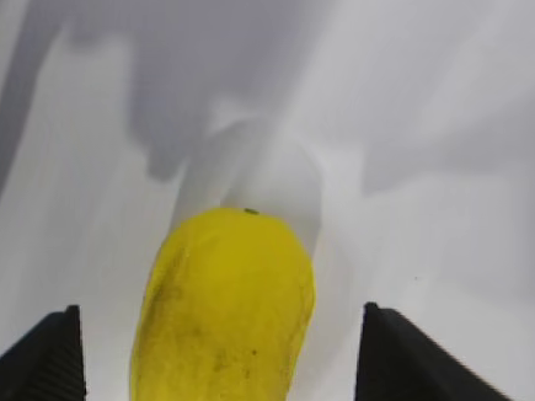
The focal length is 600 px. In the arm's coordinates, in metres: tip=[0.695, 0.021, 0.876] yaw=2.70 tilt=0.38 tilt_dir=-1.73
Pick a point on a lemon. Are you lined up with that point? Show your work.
Lemon: pixel (223, 341)
Going straight down, the gripper lands at: (224, 329)
Error right in the picture: about 0.000 m
Error up in the picture: about -0.002 m
Picture right, in the arm's axes = (cos(yaw), sin(yaw)) = (cos(2.70), sin(2.70)) = (-0.904, 0.427)
Picture up, in the arm's axes = (-sin(yaw), cos(yaw)) = (-0.427, -0.904)
Move = error right * picture right + error up * picture up = 0.000 * (-0.904, 0.427) + (-0.002) * (-0.427, -0.904) = (0.001, 0.002) m
Goal = tip + move = (0.695, 0.021) + (0.001, 0.002) = (0.696, 0.023) m
Length of the move = sqrt(0.001^2 + 0.002^2) = 0.002 m
Lined up (within 0.02 m)? 0.002 < 0.02, so yes
